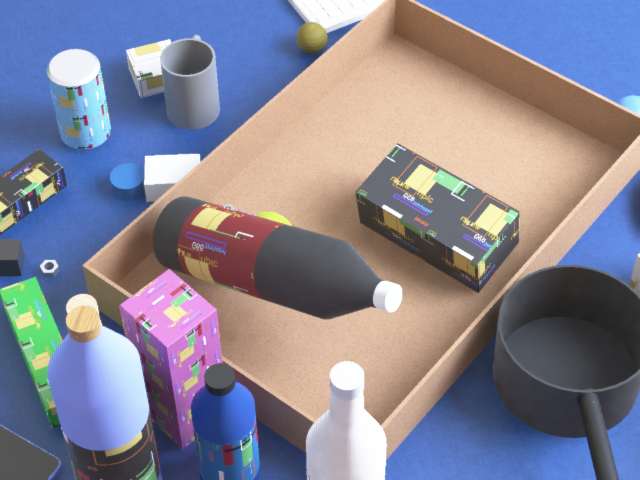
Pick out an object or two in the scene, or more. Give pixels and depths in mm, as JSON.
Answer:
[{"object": "ball", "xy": [311, 37], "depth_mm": 1909}, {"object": "cylinder", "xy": [127, 182], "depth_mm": 1763}]

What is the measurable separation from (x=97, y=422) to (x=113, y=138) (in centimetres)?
60.0

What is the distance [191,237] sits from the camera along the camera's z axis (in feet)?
5.221

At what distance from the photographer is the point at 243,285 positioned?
1.559 metres

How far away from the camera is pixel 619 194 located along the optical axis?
1776 mm

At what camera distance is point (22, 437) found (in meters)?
1.550

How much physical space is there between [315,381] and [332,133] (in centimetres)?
38.6

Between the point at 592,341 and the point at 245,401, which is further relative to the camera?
the point at 592,341

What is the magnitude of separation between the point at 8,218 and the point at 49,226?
5.1 cm

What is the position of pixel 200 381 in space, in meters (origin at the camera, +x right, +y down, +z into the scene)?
(-0.126, 0.149, 1.486)

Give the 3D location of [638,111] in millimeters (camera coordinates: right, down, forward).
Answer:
(404, -163, 1793)

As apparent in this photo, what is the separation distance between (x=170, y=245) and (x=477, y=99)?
0.503m

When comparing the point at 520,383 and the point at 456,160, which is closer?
the point at 520,383

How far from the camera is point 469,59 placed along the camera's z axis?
1893 mm

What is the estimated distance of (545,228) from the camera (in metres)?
1.738

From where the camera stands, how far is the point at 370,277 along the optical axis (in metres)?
1.488

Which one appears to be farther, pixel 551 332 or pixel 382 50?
pixel 382 50

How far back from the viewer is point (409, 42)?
1.950 metres
